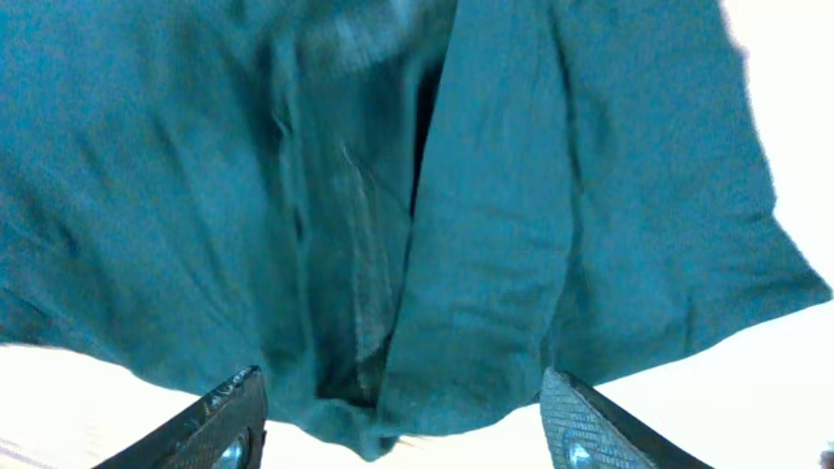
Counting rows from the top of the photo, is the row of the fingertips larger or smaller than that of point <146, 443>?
smaller
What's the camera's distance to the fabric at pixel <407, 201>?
22.1 centimetres
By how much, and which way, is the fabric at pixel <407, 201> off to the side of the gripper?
left 0.4 centimetres
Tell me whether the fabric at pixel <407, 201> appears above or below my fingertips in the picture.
above
